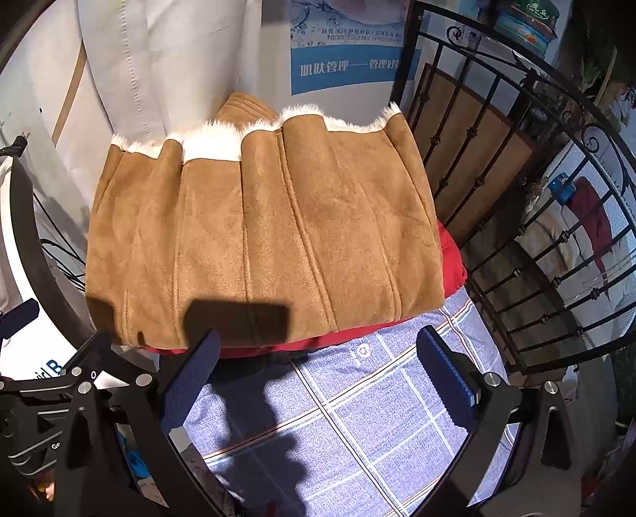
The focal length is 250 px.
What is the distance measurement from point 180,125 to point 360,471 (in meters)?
0.616

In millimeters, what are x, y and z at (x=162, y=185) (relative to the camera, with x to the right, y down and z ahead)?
(-142, -70, 187)

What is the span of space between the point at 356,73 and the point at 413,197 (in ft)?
2.411

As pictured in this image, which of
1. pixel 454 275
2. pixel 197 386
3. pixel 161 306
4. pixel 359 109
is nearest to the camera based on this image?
pixel 197 386

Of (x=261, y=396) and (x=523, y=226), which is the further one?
(x=523, y=226)

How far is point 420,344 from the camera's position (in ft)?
0.335

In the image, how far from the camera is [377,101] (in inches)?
32.88

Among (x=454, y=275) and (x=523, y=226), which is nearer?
(x=454, y=275)

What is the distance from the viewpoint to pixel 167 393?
2.27 inches

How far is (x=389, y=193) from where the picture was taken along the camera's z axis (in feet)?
0.783

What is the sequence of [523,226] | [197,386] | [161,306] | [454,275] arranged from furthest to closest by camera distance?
[523,226] → [454,275] → [161,306] → [197,386]

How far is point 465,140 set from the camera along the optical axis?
0.661 meters

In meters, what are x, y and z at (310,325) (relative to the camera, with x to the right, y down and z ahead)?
(-0.005, 0.055, 0.207)

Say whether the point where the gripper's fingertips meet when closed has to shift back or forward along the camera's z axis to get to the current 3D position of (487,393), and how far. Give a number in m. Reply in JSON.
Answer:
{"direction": "back", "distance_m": 0.074}

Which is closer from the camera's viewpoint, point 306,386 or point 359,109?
point 306,386

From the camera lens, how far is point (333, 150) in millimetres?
203

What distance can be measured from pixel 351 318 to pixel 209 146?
0.776 ft

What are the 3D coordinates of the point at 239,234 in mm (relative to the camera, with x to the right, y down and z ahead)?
(-67, -24, 208)

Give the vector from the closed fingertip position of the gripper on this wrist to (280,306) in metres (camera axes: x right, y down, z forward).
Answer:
(-0.030, -0.001, 0.065)

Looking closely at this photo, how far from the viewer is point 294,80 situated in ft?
1.954

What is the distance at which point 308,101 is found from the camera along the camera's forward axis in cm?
69.5

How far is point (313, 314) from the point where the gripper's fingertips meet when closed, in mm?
73

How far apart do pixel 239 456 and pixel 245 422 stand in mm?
67

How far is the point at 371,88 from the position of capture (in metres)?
0.755

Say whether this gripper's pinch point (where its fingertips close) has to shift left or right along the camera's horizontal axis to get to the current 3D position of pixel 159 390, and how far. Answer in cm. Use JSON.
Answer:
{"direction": "left", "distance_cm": 5.0}

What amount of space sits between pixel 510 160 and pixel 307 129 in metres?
0.733

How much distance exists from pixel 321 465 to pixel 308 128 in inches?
18.99
